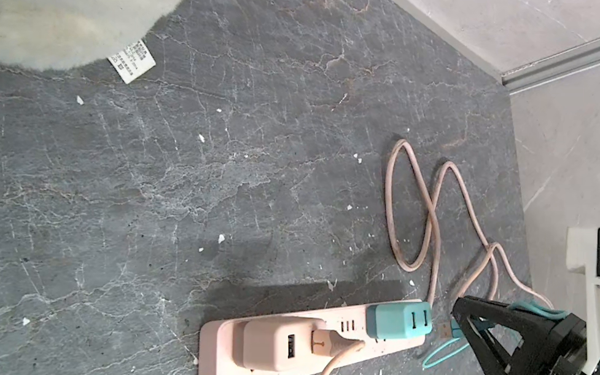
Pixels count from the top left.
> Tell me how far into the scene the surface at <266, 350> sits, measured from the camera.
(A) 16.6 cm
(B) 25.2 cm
B
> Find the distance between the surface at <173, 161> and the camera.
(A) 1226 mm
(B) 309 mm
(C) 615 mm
B
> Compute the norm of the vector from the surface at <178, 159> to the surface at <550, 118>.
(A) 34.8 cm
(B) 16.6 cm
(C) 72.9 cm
C
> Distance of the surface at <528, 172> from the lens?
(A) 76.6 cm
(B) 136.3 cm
A
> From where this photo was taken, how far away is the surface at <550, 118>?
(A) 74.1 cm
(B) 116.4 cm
A
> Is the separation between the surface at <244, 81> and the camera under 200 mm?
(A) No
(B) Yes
A
